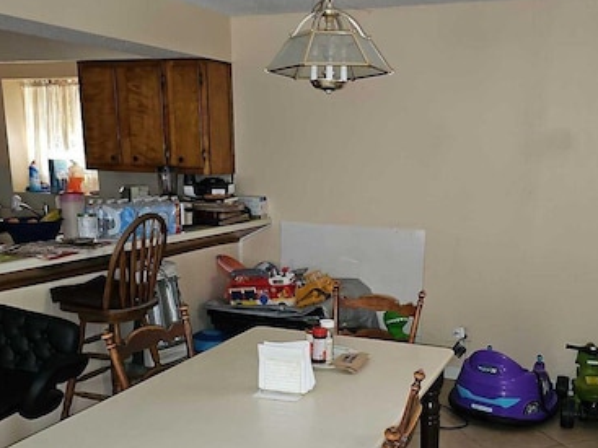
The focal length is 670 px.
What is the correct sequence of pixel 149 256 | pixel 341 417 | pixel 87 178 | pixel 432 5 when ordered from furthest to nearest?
pixel 87 178
pixel 432 5
pixel 149 256
pixel 341 417

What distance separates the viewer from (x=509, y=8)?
397 cm

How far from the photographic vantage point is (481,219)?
4.14 m

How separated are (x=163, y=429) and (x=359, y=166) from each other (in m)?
2.95

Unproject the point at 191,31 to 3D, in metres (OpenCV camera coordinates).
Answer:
(-0.68, -1.22, 4.49)

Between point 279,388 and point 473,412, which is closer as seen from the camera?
point 279,388

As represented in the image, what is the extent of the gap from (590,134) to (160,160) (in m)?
2.83

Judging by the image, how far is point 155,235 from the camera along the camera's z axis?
11.5 feet

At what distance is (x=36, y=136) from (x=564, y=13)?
4.18 metres

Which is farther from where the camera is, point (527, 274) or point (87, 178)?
point (87, 178)

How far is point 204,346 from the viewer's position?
4.36 m

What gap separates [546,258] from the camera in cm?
397

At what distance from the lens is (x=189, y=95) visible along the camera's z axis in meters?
4.71

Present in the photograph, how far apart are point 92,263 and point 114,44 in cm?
135

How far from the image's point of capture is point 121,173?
17.7 feet

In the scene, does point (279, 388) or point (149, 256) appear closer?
point (279, 388)

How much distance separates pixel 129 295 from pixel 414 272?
1.90 m

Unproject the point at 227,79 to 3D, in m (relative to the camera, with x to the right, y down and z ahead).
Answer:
(-0.49, -1.01, 4.88)

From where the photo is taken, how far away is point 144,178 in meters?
5.35

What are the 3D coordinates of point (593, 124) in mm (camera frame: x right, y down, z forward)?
(1712, -577, 3798)

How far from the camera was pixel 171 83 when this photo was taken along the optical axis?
473cm

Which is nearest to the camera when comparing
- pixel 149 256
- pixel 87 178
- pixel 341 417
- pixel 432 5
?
pixel 341 417

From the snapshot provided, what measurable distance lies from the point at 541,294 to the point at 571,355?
0.43 metres
